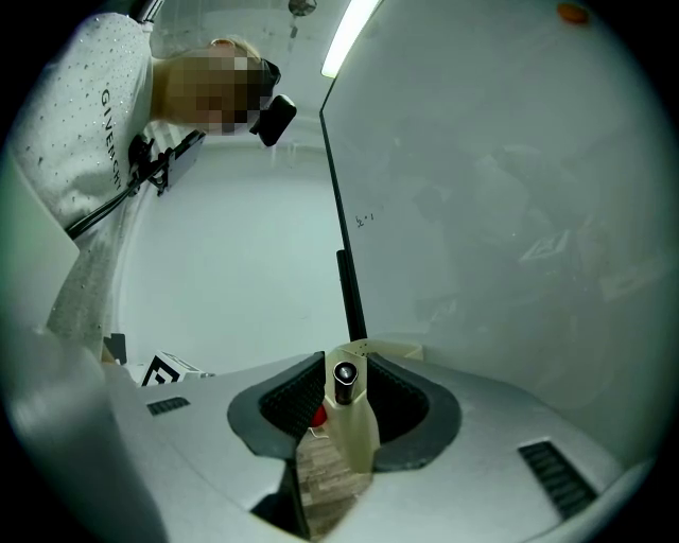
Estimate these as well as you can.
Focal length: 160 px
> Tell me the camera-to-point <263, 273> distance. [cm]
approx. 152 cm
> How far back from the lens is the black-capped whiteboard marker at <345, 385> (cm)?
approx. 9 cm
